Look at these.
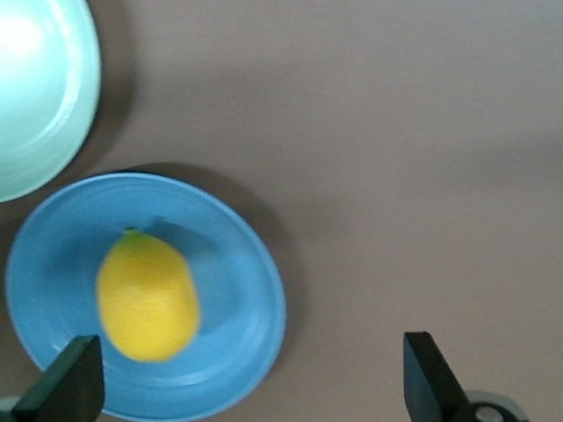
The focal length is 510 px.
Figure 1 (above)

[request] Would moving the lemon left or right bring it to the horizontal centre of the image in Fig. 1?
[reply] right
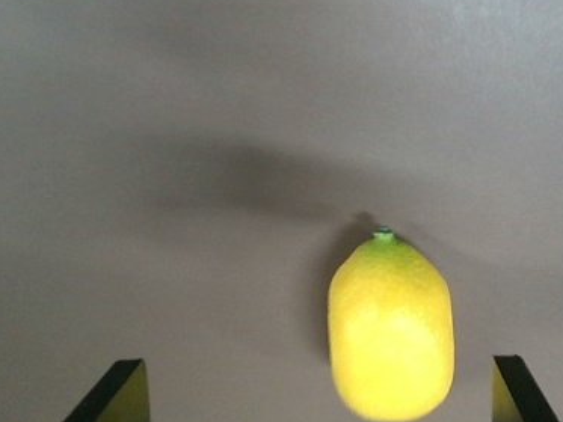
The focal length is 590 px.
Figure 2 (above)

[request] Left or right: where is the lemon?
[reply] right
